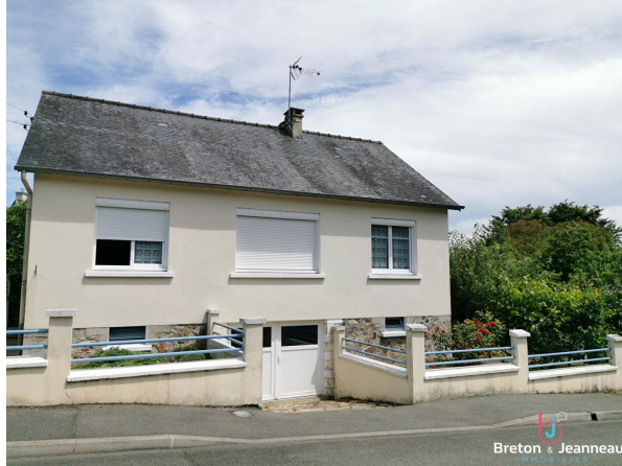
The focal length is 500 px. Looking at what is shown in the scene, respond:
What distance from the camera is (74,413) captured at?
22.2 ft

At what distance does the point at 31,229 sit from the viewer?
31.2 ft

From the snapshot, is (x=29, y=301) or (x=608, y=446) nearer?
(x=608, y=446)

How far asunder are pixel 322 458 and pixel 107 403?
339 centimetres

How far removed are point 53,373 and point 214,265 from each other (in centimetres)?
447

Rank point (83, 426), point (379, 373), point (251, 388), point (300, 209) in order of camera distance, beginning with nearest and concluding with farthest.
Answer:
point (83, 426) < point (251, 388) < point (379, 373) < point (300, 209)

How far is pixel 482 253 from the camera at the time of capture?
51.4 feet

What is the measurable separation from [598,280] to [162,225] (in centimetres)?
1328

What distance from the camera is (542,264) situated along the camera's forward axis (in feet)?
58.7

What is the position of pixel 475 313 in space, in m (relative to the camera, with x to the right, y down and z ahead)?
(4.90, 2.42, 14.72)

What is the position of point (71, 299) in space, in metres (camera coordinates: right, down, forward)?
(-4.66, 1.29, 9.70)

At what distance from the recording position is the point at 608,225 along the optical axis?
106 feet

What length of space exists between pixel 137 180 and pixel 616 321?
12.5 metres

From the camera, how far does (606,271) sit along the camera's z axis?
15.8m

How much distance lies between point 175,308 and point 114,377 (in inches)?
128

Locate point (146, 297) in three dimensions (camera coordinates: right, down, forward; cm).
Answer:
(-341, 134, 1033)

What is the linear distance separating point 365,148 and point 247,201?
6.03 m

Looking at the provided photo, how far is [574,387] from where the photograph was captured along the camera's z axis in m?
10.8

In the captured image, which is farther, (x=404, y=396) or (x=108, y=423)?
(x=404, y=396)

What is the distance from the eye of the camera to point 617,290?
13357 mm

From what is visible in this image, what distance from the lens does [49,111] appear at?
39.0 ft

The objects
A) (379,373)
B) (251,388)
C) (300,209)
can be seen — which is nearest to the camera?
(251,388)

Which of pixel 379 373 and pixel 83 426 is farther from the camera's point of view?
pixel 379 373
